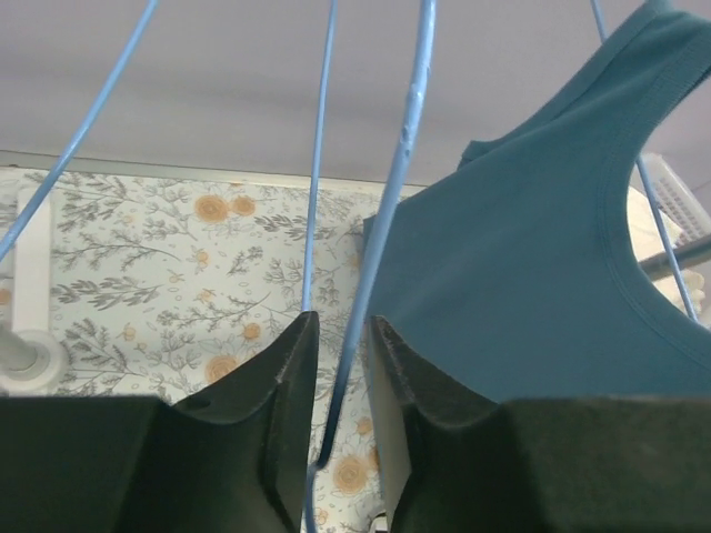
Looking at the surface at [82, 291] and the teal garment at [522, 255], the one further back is the surface at [82, 291].
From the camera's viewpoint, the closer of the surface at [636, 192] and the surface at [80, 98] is the surface at [80, 98].
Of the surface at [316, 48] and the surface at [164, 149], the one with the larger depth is the surface at [164, 149].
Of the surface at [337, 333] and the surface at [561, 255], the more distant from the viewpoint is the surface at [337, 333].
